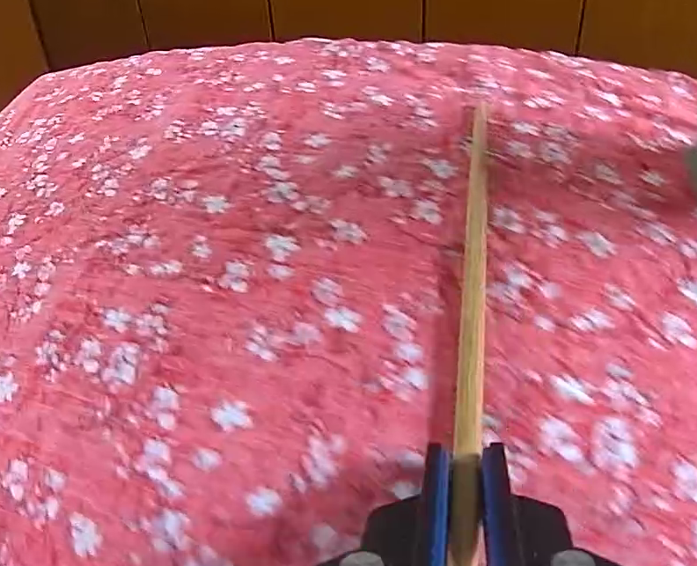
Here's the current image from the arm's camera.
Query: As seen in the photo, which lies farther from the camera: point (99,454) or point (502,204)? Tell me briefly.
Result: Depth comparison of point (99,454) and point (502,204): the farther is point (502,204).
Query: How far is point (502,204) to point (543,382), in inches? Tell me briefly.
Result: A straight line from point (502,204) to point (543,382) would be 2.9 inches long.
Query: How far from point (87,311) is point (72,545), in inches? Tell me briefly.
Result: Going straight from point (72,545) to point (87,311) covers 3.1 inches.
